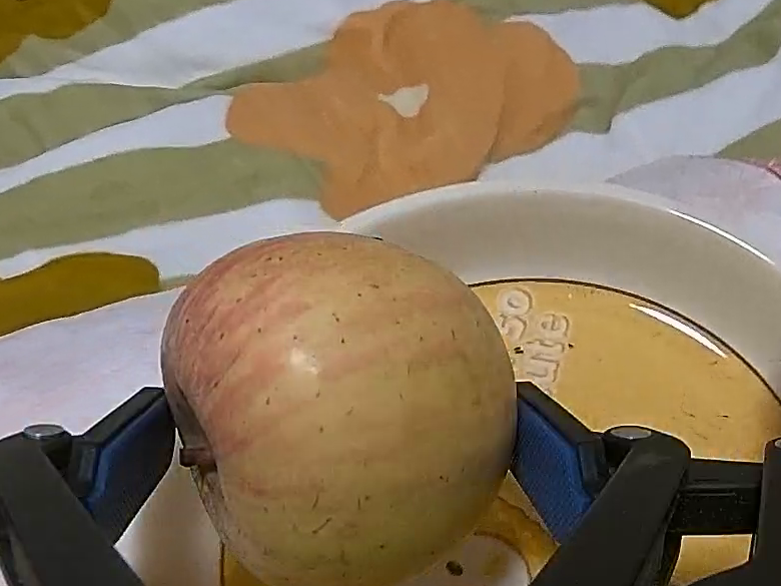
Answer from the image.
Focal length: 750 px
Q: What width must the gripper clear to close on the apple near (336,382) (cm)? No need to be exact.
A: 6 centimetres
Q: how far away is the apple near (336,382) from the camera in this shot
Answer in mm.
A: 110 millimetres
